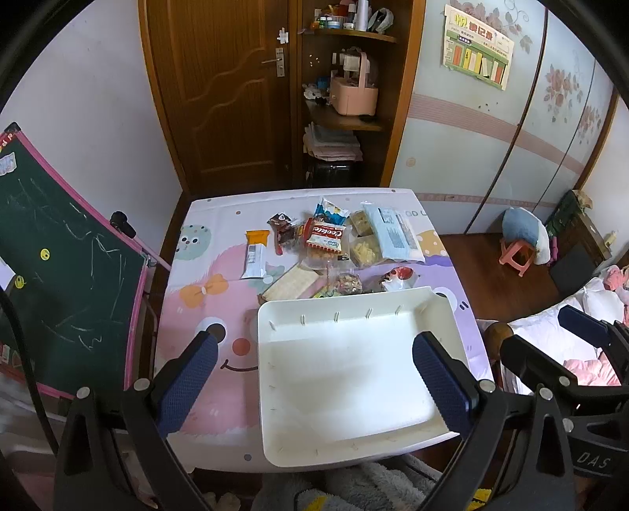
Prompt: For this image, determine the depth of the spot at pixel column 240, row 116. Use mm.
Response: 1258 mm

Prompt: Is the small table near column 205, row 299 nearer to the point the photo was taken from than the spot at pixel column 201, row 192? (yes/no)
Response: Yes

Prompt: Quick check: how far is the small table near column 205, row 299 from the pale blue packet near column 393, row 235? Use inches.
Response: 16.4 in

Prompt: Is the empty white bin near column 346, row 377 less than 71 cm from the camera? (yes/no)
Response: Yes

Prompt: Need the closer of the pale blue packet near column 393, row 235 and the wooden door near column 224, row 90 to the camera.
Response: The pale blue packet

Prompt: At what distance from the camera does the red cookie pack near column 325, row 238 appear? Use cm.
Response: 47.0 cm

